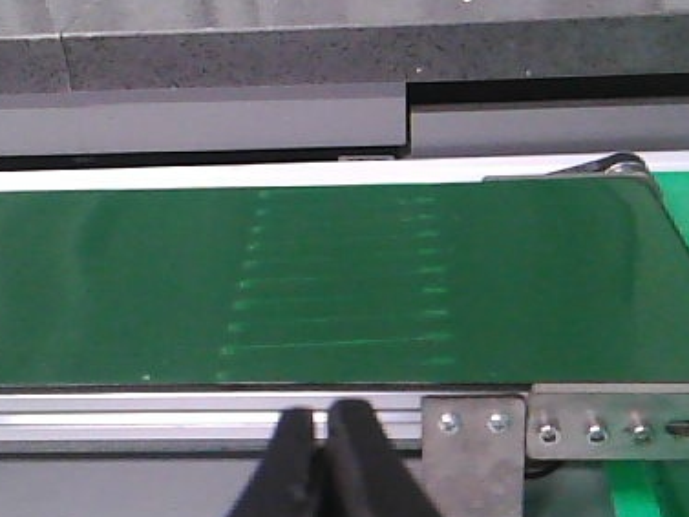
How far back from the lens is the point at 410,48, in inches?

It's about 22.4 inches away.

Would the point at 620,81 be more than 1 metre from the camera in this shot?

no

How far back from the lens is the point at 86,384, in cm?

The point at 86,384 sits about 30.4 centimetres away.

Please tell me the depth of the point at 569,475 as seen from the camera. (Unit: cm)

The depth is 35.5 centimetres.

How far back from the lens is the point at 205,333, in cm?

The depth is 32.7 centimetres.

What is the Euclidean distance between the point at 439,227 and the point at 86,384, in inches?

approx 6.4 inches

